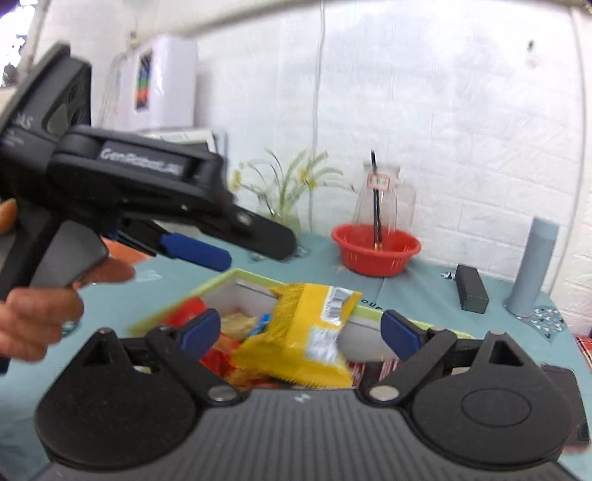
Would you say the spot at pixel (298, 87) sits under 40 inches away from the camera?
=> yes
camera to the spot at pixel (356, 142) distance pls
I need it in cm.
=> The spot at pixel (356, 142) sits about 61.8 centimeters away.
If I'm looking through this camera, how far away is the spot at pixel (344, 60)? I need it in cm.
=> Looks like 56.0 centimeters.
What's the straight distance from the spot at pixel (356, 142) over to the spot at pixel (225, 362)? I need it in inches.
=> Approximately 22.2 inches.
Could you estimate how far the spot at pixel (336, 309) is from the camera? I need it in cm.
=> Roughly 23.8 centimeters.
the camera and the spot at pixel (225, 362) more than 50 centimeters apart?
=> no
